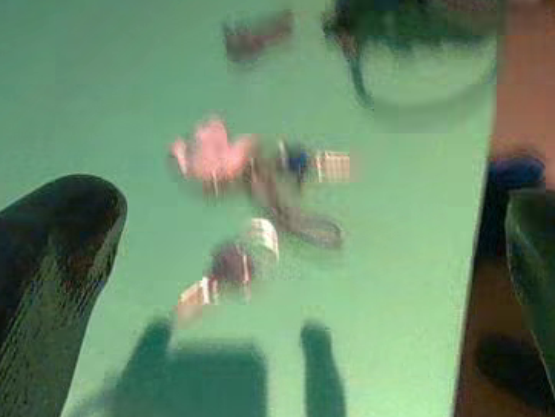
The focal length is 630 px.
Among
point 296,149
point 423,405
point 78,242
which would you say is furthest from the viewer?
point 296,149

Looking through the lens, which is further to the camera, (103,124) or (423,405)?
(103,124)

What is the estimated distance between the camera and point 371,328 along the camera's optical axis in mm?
310

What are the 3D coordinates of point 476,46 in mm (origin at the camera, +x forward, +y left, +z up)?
(376, -122, 99)

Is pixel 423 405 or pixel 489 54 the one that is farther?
pixel 489 54

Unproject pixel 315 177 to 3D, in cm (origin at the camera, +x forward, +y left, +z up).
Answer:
(34.2, -2.0, 1.7)

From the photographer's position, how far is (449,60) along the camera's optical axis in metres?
0.372

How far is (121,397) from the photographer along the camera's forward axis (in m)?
0.301

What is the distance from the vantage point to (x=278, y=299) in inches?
12.43

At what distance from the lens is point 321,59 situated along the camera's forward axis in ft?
1.227

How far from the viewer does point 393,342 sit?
0.307 metres

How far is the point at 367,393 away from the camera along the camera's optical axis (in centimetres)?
29.9

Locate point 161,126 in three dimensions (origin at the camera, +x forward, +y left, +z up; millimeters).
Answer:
(359, 68, 48)

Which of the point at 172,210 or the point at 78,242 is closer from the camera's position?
the point at 78,242

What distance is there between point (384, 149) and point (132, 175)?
142 millimetres

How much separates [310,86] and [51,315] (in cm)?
30.6

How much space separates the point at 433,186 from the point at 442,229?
0.025m

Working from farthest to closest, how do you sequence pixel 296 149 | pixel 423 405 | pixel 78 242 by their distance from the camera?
pixel 296 149 → pixel 423 405 → pixel 78 242

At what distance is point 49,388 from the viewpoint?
8.0cm

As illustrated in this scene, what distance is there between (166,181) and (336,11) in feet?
0.511

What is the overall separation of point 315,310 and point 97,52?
0.702ft

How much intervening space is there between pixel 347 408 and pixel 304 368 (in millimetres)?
26

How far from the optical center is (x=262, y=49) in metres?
0.378
